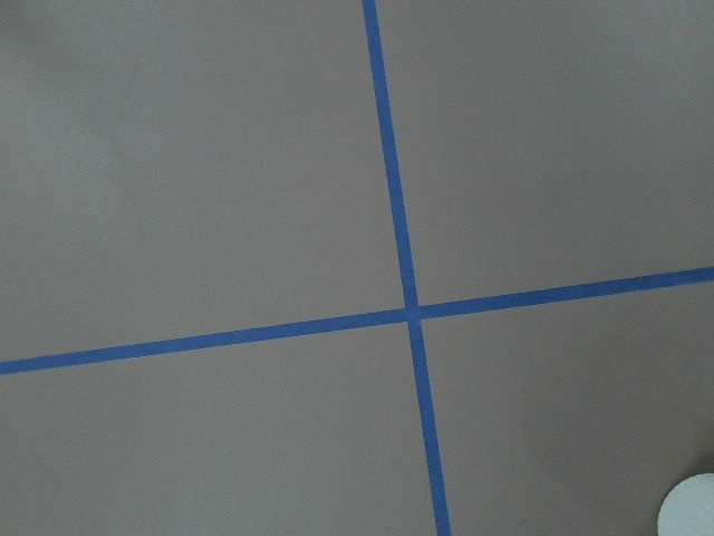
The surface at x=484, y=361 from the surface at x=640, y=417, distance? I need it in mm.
~113 mm

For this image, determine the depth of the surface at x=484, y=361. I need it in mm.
~373 mm

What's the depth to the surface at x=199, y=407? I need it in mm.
~390 mm

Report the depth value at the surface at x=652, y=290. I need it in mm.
~366 mm

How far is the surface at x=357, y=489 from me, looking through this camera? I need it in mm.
~375 mm

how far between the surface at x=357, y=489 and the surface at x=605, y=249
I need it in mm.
~248 mm

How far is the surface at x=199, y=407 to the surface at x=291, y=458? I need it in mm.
~80 mm

